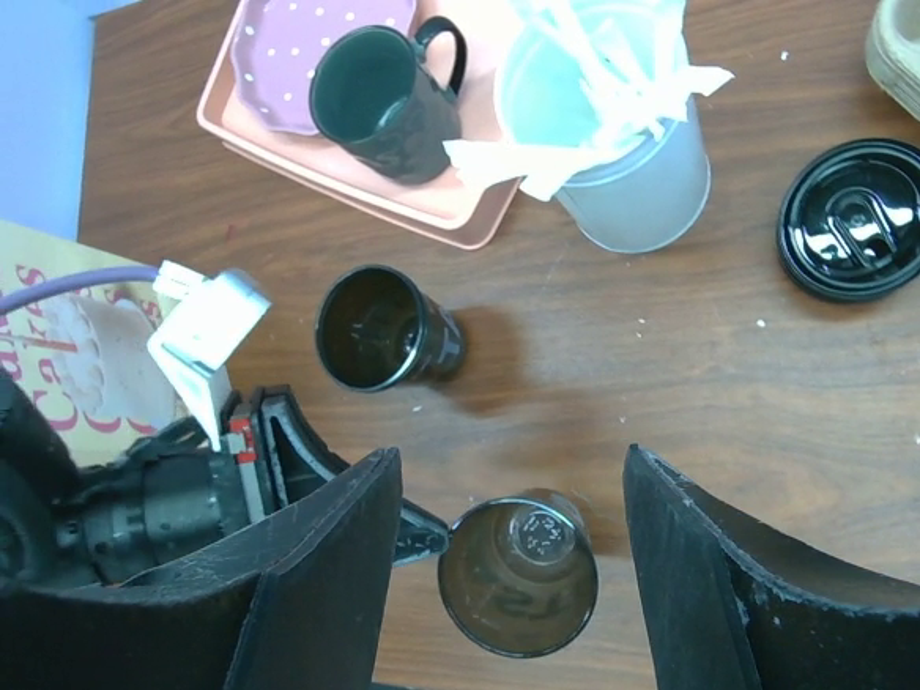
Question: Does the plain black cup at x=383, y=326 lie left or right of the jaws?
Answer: The plain black cup at x=383, y=326? left.

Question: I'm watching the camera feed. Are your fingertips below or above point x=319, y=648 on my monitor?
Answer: The fingertips appear above point x=319, y=648 in the frame.

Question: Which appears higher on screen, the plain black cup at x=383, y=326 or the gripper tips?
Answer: The plain black cup at x=383, y=326 is higher in the picture.

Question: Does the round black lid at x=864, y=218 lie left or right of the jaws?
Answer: The round black lid at x=864, y=218? right.

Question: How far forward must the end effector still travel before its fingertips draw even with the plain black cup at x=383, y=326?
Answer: 27.0 centimeters ahead.

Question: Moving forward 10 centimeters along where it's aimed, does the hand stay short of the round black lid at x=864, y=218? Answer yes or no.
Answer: Yes

